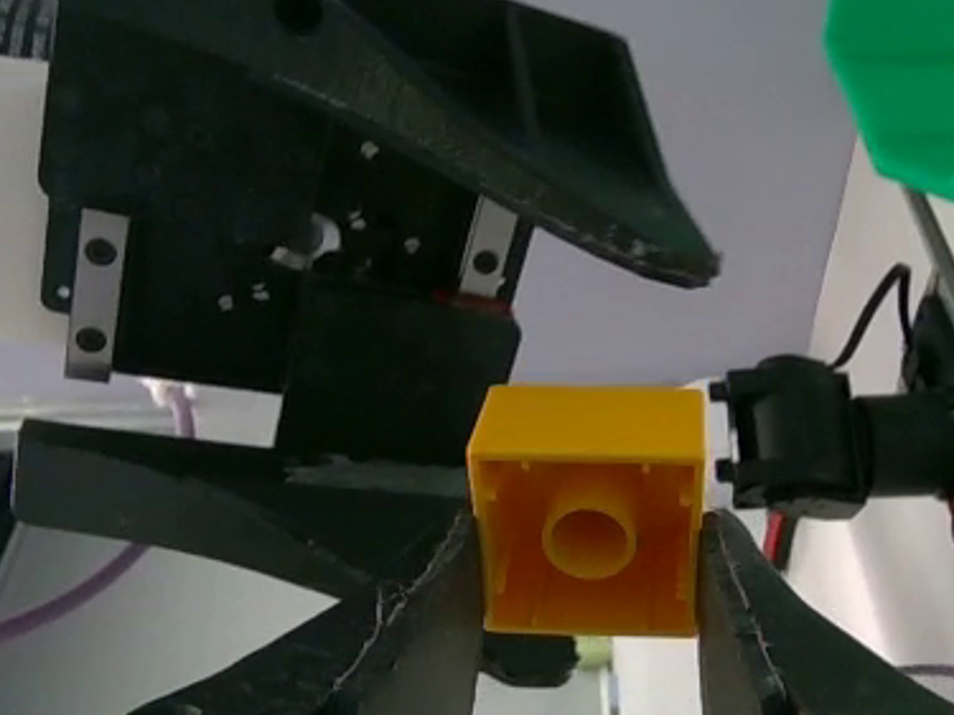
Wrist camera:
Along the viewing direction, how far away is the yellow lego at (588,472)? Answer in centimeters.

The camera is separated from the yellow lego at (588,472) by 13.5 cm.

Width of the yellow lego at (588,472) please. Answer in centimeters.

The yellow lego at (588,472) measures 3.1 cm across.

